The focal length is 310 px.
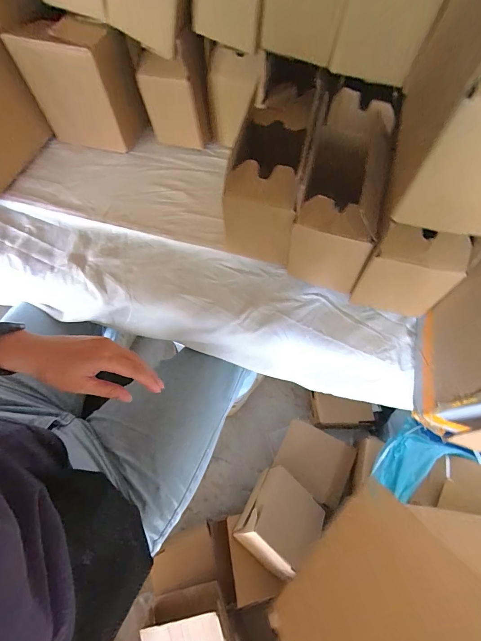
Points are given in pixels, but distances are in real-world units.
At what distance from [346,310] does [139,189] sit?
40.0 cm

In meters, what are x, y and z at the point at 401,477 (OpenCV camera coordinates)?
(0.310, 0.302, 0.594)

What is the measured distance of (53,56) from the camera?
43.5 cm

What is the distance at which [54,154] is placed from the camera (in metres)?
0.558

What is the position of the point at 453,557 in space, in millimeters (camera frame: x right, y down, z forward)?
(255, 284, 368)

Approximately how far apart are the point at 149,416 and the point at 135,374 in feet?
0.452

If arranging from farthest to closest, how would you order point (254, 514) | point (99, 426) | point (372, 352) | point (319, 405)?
point (319, 405)
point (254, 514)
point (99, 426)
point (372, 352)

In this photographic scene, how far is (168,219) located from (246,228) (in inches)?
6.04

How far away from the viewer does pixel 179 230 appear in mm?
497

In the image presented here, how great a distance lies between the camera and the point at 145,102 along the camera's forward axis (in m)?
0.573

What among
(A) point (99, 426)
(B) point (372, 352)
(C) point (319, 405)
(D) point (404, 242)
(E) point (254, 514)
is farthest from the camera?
(C) point (319, 405)

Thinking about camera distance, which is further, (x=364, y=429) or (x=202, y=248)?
(x=364, y=429)

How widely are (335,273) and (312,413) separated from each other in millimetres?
671

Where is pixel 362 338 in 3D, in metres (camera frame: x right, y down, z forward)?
(0.176, 0.026, 0.447)

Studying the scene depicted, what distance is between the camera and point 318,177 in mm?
453

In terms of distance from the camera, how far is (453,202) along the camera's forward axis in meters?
0.258

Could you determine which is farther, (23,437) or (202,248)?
(202,248)

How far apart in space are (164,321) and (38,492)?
0.254 metres

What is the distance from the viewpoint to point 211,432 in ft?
1.633

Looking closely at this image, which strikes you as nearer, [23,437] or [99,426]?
[23,437]

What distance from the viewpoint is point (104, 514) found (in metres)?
0.339

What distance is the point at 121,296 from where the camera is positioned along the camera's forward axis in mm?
466

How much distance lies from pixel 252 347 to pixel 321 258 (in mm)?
173
